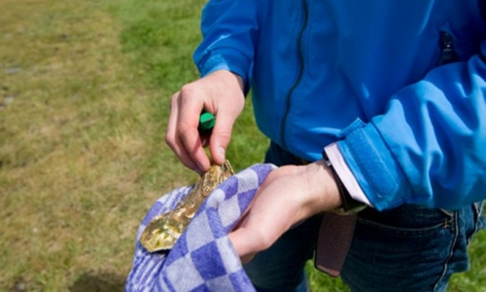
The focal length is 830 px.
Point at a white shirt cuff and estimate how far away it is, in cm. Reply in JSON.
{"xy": [345, 173], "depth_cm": 92.4}
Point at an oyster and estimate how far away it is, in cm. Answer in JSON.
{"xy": [183, 210], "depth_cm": 104.0}
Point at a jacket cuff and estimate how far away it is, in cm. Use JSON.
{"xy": [373, 165], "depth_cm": 90.6}
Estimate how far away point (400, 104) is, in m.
0.944
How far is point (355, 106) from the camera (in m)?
1.065
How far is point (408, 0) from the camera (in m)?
0.979
